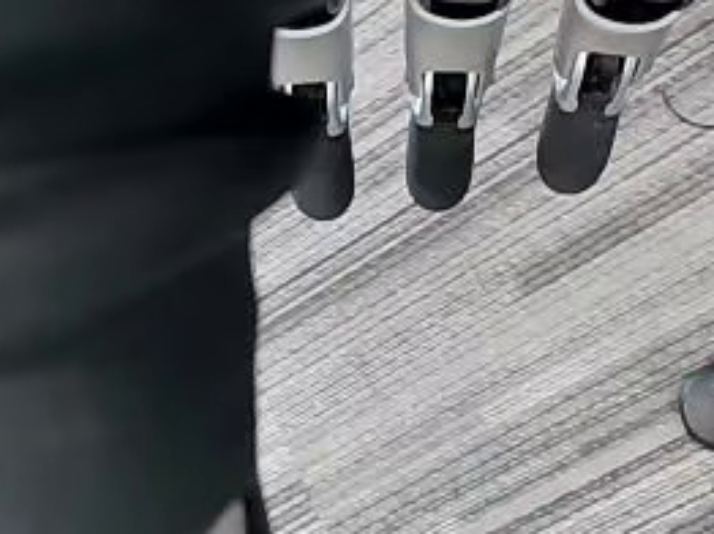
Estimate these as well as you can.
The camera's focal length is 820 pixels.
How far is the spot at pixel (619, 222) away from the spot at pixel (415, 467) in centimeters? 23.4 centimetres
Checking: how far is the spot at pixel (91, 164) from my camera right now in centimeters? 5.1 centimetres
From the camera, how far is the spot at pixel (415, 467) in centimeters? 61.8 centimetres
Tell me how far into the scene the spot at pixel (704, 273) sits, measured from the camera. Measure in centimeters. 56.1 centimetres
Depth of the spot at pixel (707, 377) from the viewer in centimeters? 54.8 centimetres
